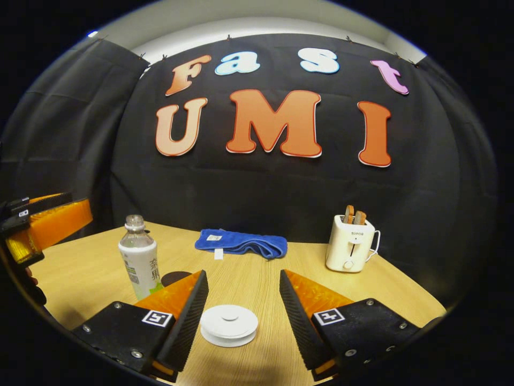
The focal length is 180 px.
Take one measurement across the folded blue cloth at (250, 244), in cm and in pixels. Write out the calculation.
Actual size ~ 36.8 cm
Opposite edges: (197, 239), (287, 249)
Size in pixels = sqrt((287 - 197)**2 + (249 - 239)**2) = 91 px
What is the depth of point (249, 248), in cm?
66.1
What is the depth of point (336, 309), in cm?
6.8
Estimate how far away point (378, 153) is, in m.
0.488
